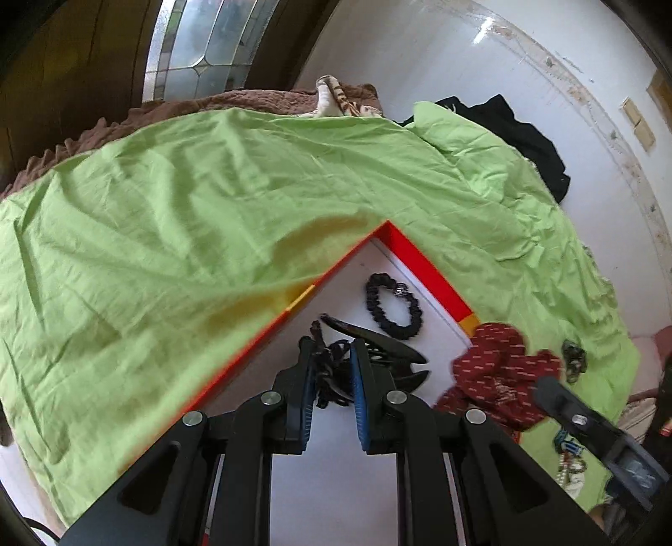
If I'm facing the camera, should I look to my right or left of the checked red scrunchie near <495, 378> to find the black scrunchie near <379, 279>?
right
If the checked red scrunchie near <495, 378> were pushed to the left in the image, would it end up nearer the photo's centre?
yes
